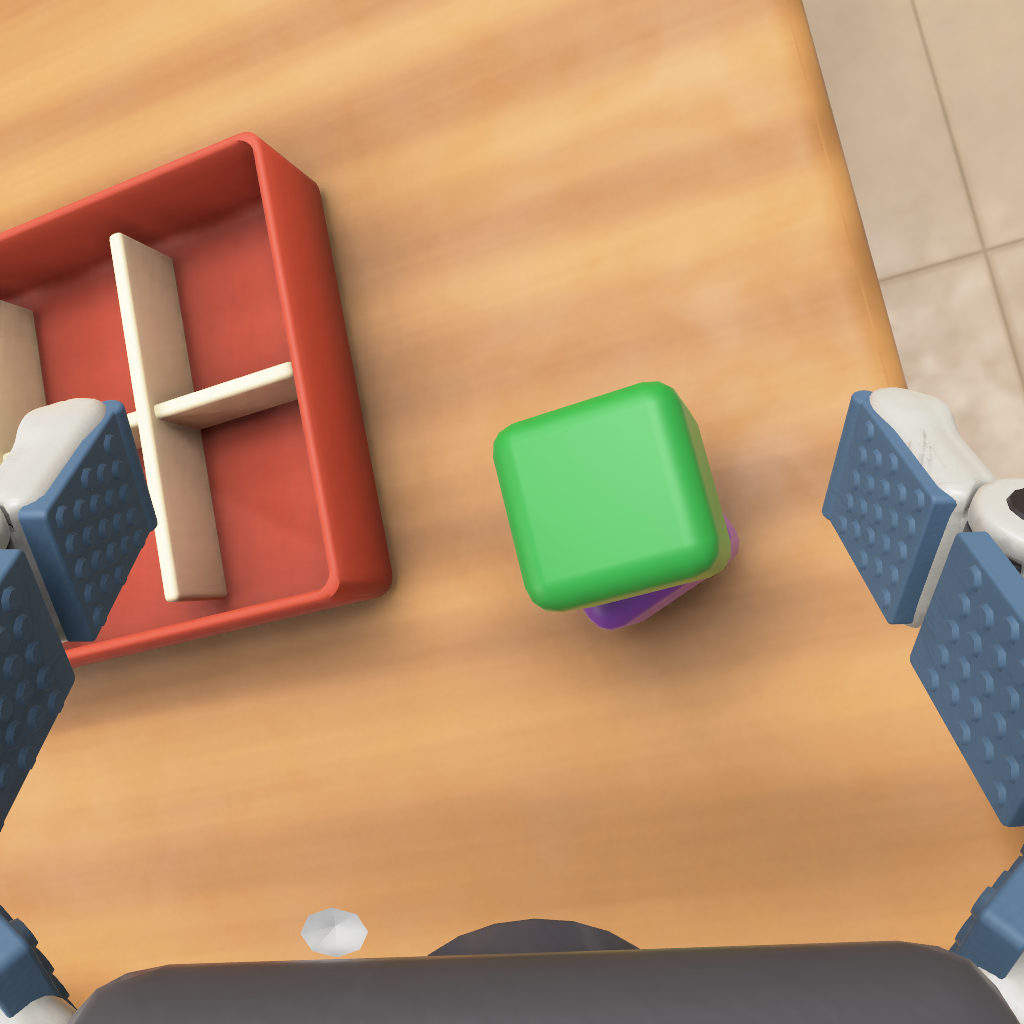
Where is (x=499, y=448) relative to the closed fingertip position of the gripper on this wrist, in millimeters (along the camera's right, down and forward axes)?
(0, -7, 88)

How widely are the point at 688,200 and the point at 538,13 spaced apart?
0.096 metres

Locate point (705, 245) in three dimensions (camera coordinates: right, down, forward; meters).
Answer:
(0.067, -0.092, 0.314)

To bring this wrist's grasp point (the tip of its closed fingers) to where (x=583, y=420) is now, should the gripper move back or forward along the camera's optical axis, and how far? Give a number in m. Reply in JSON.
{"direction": "forward", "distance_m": 0.080}

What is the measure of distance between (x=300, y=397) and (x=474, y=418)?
65mm

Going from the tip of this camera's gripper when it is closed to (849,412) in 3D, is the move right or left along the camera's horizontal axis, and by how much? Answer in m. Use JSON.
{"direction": "right", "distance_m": 0.053}

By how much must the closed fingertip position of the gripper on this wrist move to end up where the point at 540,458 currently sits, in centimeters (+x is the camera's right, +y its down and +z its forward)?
(1.0, -0.4, 8.3)

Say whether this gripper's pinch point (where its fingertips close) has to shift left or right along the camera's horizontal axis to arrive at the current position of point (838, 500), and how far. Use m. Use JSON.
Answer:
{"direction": "right", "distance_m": 0.054}

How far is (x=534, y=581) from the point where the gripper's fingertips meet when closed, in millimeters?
86

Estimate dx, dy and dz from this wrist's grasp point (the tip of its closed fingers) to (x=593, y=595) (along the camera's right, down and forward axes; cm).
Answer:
(2.3, 2.9, 8.0)

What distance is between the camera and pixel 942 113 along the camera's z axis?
1136 millimetres

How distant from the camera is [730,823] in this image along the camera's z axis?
11.77 inches

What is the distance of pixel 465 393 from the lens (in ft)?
1.108

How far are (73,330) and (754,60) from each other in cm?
29.4

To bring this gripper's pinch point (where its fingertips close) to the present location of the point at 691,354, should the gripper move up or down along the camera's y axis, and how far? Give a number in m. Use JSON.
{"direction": "up", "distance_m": 0.046}

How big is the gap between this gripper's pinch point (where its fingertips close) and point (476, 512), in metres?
0.194

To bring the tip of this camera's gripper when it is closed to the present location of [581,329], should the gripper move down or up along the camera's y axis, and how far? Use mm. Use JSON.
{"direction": "up", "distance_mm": 57}

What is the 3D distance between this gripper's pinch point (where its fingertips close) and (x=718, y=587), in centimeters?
18.4

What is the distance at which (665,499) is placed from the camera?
212mm

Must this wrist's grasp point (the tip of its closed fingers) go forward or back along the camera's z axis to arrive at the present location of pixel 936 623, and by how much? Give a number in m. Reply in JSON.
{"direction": "back", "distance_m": 0.027}
